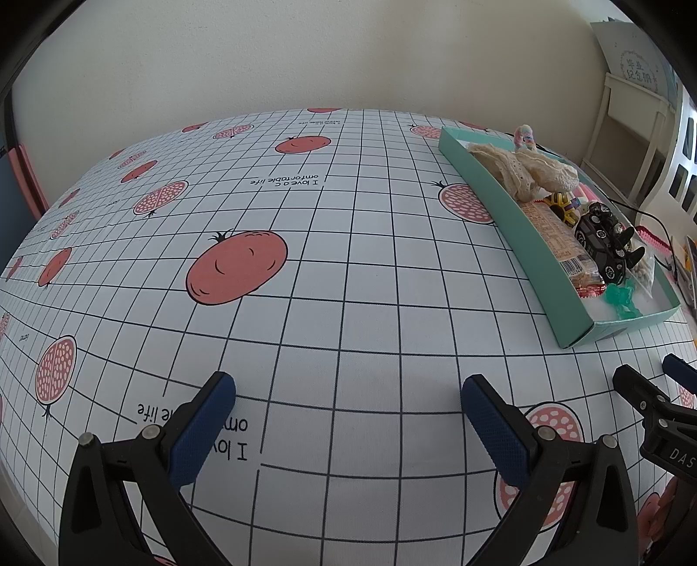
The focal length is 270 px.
pixel (490, 213) z distance from camera: 199 mm.
pixel (243, 325) z distance from camera: 134 mm.
camera-to-tablecloth seen at (349, 270) distance: 158 mm.
closest to lens, pixel (393, 146) or pixel (176, 218): Pixel (176, 218).
pixel (414, 247)/pixel (566, 337) farther from lens: Pixel (414, 247).
pixel (377, 186) camera range: 221 mm.
